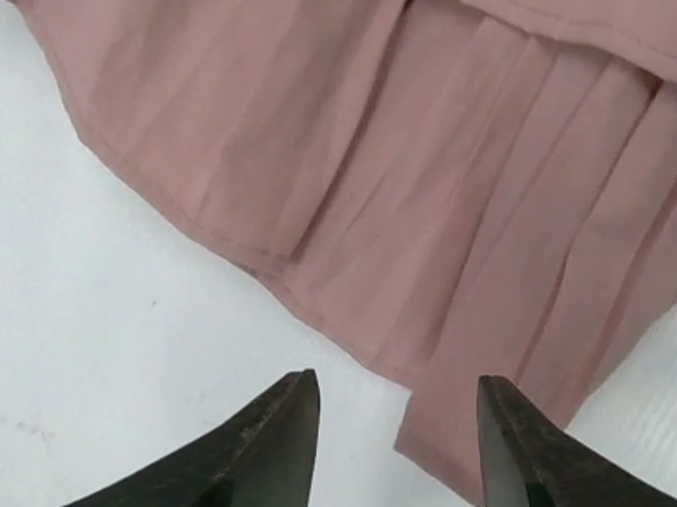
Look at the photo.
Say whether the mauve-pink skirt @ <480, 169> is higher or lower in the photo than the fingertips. higher
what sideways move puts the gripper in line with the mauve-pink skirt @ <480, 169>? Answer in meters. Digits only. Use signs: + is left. -0.024
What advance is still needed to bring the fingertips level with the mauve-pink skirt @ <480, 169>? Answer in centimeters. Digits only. 8.3
